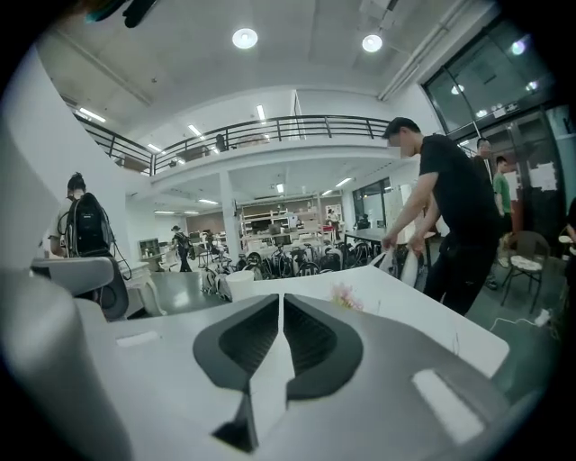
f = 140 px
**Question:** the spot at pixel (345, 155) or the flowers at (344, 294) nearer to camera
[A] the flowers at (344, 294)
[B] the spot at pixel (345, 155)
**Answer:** [A]

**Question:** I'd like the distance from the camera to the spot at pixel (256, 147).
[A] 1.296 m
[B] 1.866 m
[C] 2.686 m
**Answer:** [C]

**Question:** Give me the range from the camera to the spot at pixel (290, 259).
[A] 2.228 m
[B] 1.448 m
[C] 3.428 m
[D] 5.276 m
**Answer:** [A]

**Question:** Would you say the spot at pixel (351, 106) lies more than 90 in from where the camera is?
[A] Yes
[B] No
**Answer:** [A]

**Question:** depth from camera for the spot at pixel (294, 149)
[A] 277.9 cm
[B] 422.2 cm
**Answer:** [A]

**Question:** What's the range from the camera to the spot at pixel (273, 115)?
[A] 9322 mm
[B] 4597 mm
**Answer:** [B]

